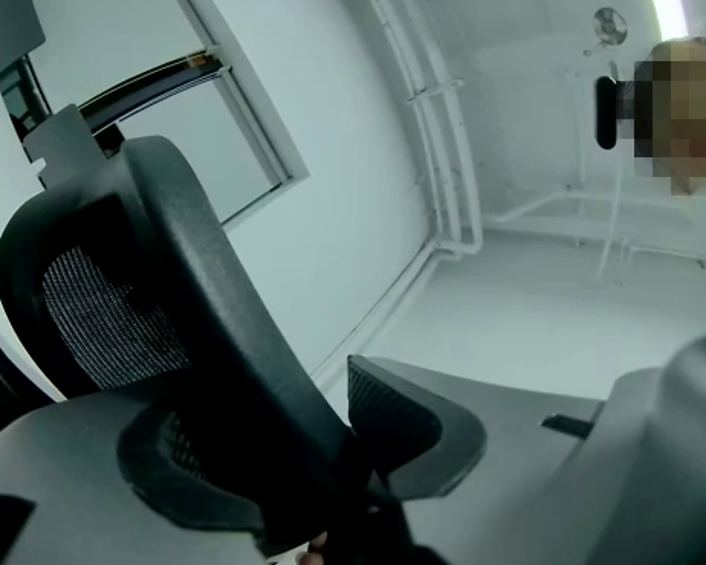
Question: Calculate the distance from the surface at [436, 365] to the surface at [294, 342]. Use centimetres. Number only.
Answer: 98.5

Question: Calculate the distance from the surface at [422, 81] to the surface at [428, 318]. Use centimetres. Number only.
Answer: 173.3

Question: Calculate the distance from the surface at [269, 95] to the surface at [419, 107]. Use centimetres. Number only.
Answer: 108.0

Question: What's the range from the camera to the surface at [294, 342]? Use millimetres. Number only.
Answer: 1314

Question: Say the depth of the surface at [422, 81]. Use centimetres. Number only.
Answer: 121.4

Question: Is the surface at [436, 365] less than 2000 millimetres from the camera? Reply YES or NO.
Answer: YES

